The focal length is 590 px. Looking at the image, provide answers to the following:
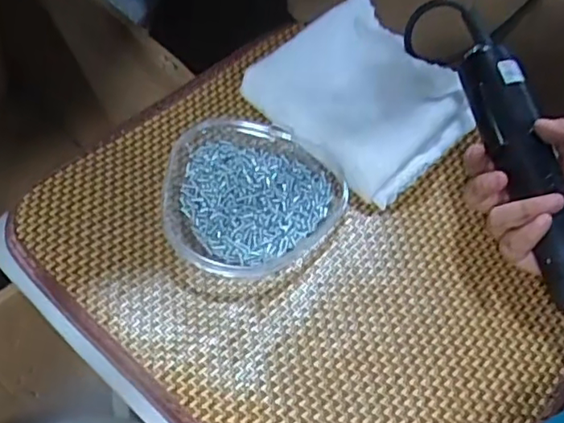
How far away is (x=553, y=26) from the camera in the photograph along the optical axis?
64.4 centimetres

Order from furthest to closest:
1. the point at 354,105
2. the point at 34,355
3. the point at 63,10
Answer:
the point at 63,10
the point at 34,355
the point at 354,105

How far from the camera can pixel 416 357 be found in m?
0.398

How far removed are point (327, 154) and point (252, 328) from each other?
16.1 centimetres

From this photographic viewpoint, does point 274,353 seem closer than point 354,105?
Yes

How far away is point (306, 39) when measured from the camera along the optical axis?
20.60 inches

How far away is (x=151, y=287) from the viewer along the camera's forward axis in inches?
15.82

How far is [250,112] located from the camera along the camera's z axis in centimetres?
50.5

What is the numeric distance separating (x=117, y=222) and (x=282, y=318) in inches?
5.44

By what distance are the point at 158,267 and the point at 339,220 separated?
0.145m

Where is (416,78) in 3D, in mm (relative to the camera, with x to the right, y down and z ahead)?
(111, -110, 514)

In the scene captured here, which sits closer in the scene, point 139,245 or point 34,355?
point 139,245

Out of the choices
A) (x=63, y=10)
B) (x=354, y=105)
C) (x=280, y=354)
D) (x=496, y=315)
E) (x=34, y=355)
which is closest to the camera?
(x=280, y=354)

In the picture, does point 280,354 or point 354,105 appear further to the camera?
point 354,105

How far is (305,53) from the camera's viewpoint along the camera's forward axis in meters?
0.515

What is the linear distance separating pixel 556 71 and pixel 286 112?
331 mm

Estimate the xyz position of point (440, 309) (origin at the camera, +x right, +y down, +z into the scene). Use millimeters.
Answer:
(112, 70, 421)

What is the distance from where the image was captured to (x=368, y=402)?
0.372 m

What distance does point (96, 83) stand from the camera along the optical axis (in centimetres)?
83.3

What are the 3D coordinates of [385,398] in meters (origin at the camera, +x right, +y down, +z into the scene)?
(0.067, 0.121, 0.375)

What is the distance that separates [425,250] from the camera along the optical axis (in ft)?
1.481

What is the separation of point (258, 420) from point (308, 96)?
264mm

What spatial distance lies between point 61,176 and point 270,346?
0.659 ft
